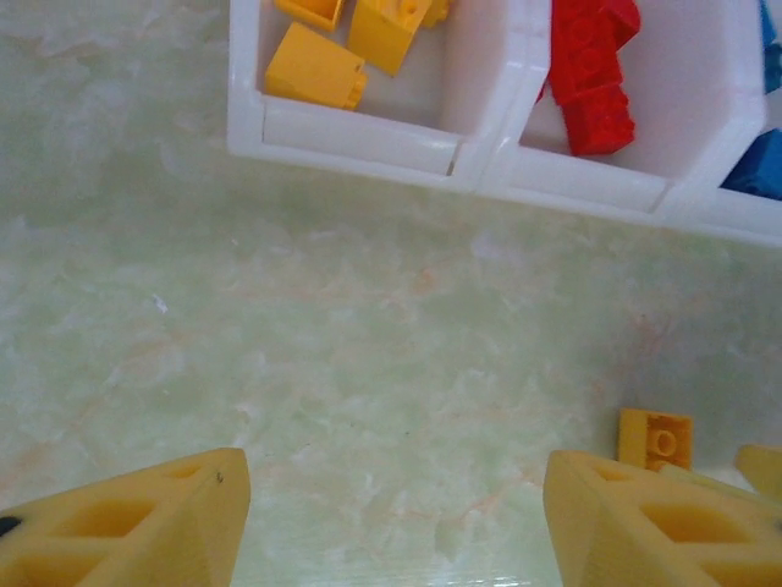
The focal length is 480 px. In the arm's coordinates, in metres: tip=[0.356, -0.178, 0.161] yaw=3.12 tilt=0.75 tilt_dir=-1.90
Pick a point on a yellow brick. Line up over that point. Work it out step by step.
Yellow brick: at (384, 27)
Spot straight below the gripper: (313, 409)
Error right in the image ≈ 0.022 m
Error up in the image ≈ 0.192 m
Image right, in the arm's axes = (cos(yaw), sin(yaw)) = (cos(3.12), sin(3.12)) = (-1.000, 0.022)
Image up, in the arm's axes = (-sin(yaw), cos(yaw)) = (-0.022, -1.000)
Move = error right * image right + error up * image up = 0.022 * (-1.000, 0.022) + 0.192 * (-0.022, -1.000) = (-0.026, -0.192) m
New position = tip + move = (0.356, -0.178) + (-0.026, -0.192) = (0.330, -0.370) m
Distance to move = sqrt((-0.026)^2 + (-0.192)^2) = 0.194 m
Lined up before moving (within 0.02 m)? 0.194 >= 0.02, so no
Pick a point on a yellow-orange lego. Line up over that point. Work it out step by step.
Yellow-orange lego: at (313, 70)
Spot straight below the gripper: (313, 409)
Error right in the image ≈ -0.012 m
Error up in the image ≈ 0.158 m
Image right, in the arm's axes = (cos(yaw), sin(yaw)) = (cos(3.12), sin(3.12)) = (-1.000, 0.022)
Image up, in the arm's axes = (-sin(yaw), cos(yaw)) = (-0.022, -1.000)
Move = error right * image right + error up * image up = -0.012 * (-1.000, 0.022) + 0.158 * (-0.022, -1.000) = (0.009, -0.158) m
New position = tip + move = (0.356, -0.178) + (0.009, -0.158) = (0.365, -0.336) m
Distance to move = sqrt(0.009^2 + (-0.158)^2) = 0.158 m
Lined up before moving (within 0.02 m)? 0.158 >= 0.02, so no
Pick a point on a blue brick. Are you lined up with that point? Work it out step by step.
Blue brick: at (755, 174)
Spot straight below the gripper: (313, 409)
Error right in the image ≈ 0.259 m
Error up in the image ≈ 0.144 m
Image right, in the arm's axes = (cos(yaw), sin(yaw)) = (cos(3.12), sin(3.12)) = (-1.000, 0.022)
Image up, in the arm's axes = (-sin(yaw), cos(yaw)) = (-0.022, -1.000)
Move = error right * image right + error up * image up = 0.259 * (-1.000, 0.022) + 0.144 * (-0.022, -1.000) = (-0.262, -0.138) m
New position = tip + move = (0.356, -0.178) + (-0.262, -0.138) = (0.094, -0.316) m
Distance to move = sqrt((-0.262)^2 + (-0.138)^2) = 0.296 m
Lined up (within 0.02 m)? 0.296 >= 0.02, so no
